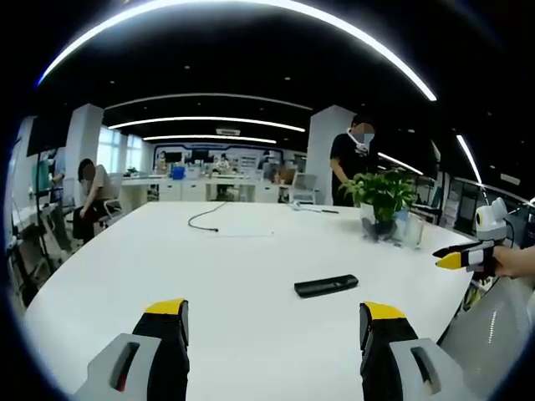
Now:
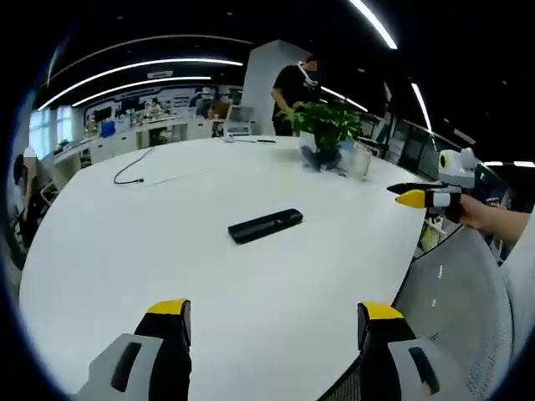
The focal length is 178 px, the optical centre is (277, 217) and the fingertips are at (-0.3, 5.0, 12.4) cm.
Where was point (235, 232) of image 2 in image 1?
[300, 288]
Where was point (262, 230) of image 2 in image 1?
[322, 289]
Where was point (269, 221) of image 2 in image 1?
[329, 283]
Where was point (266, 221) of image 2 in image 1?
[327, 283]
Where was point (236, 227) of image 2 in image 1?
[302, 284]
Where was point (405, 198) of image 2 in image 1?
[444, 261]
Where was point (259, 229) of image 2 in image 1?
[320, 288]
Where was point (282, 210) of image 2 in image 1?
[341, 275]
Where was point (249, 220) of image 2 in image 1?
[313, 280]
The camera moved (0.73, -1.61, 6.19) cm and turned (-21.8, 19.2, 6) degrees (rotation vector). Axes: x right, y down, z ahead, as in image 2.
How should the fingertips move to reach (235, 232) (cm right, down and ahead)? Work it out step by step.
Same point in image 1: (300, 288)
Lens distortion: too large to triangulate
Depth ≈ 28.8 cm
Right of the camera = (x − centre x) × depth ÷ focal length = (235 − 277) × 28.8 ÷ 178 = -6.8 cm
Down from the camera = (y − centre y) × depth ÷ focal length = (232 − 217) × 28.8 ÷ 178 = 2.4 cm
Offset = (right, down, depth) − fingertips = (-6.8, 2.4, 28.8) − (-0.3, 5.0, 12.4) = (-6.5, -2.6, 16.4) cm
Is that point where the fingertips would close? no
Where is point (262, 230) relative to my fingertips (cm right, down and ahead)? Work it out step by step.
Same point in image 1: (322, 289)
Lens distortion: too large to triangulate
Depth ≈ 30.5 cm
Right of the camera = (x − centre x) × depth ÷ focal length = (262 − 277) × 30.5 ÷ 178 = -2.6 cm
Down from the camera = (y − centre y) × depth ÷ focal length = (230 − 217) × 30.5 ÷ 178 = 2.2 cm
Offset = (right, down, depth) − fingertips = (-2.6, 2.2, 30.5) − (-0.3, 5.0, 12.4) = (-2.3, -2.8, 18.1) cm
Is that point where the fingertips would close? no
